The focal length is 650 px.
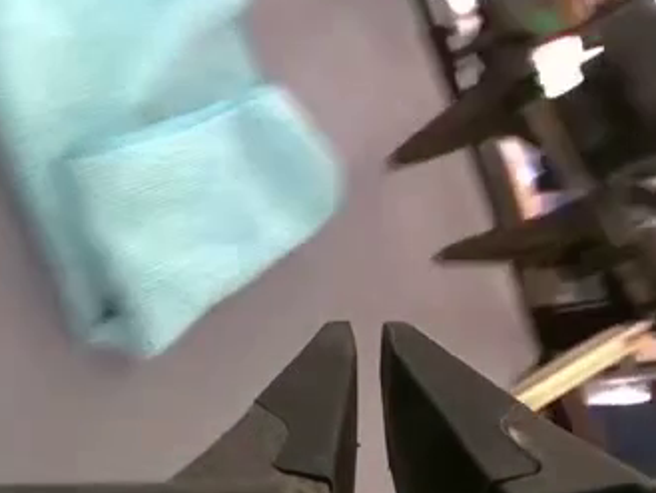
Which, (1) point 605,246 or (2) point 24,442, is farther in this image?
(1) point 605,246

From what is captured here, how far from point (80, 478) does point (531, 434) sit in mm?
184

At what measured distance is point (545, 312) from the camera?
662 mm

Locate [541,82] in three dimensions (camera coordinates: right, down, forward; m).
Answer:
(0.108, -0.083, 0.332)

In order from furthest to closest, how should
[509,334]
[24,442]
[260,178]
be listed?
1. [509,334]
2. [260,178]
3. [24,442]

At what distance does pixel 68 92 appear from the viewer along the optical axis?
0.22 m

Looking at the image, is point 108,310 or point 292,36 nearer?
point 108,310

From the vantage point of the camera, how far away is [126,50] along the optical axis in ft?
0.82

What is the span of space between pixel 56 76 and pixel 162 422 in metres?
0.13

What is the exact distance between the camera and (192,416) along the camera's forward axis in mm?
262

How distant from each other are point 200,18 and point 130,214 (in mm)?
104

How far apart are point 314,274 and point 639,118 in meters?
0.18

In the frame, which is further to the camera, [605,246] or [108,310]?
[605,246]

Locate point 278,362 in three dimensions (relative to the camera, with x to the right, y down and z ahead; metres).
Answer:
(-0.026, 0.058, 0.324)

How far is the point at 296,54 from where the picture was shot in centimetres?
38.7

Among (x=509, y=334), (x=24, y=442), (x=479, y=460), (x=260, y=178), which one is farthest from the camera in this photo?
(x=509, y=334)

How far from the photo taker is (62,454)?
20.5 centimetres

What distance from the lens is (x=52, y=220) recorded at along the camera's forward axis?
0.21 meters

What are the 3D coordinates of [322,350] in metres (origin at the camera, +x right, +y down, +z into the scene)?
(-0.001, 0.015, 0.094)

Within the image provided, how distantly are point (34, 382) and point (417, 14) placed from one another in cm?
46.0

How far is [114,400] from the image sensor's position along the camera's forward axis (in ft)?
0.75

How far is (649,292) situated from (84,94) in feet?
0.84

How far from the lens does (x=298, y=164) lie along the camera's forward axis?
1.064 feet
